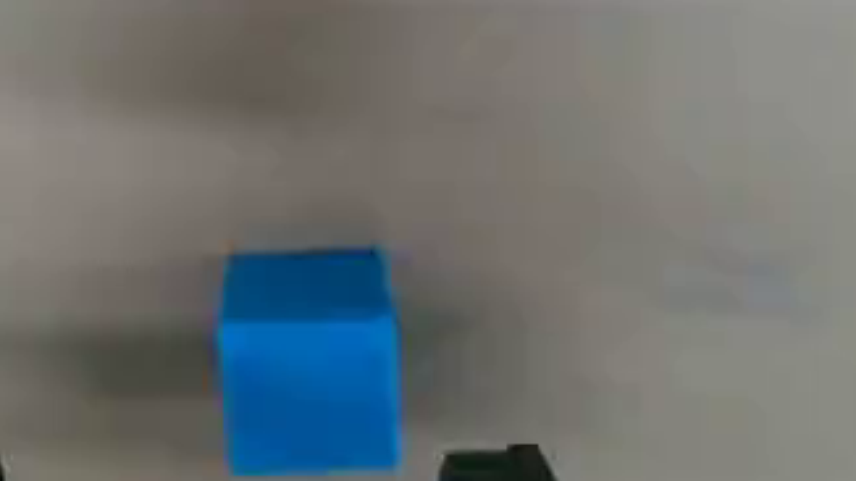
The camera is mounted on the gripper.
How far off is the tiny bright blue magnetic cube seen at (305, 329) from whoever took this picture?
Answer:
19.5 cm from the camera.
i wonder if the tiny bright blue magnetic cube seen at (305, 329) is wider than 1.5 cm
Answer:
yep
